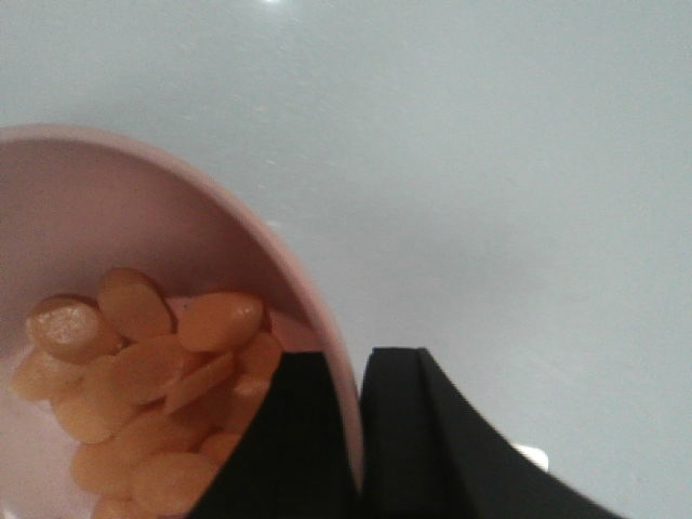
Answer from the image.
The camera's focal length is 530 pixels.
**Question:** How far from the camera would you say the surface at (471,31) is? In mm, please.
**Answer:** 201 mm

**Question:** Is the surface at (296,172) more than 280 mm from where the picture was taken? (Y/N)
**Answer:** N

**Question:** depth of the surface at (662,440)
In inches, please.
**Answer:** 7.4 in

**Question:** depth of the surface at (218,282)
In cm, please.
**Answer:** 15.8 cm

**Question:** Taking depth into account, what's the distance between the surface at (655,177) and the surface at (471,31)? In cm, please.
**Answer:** 8.6 cm

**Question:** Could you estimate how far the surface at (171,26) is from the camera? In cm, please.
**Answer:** 21.1 cm

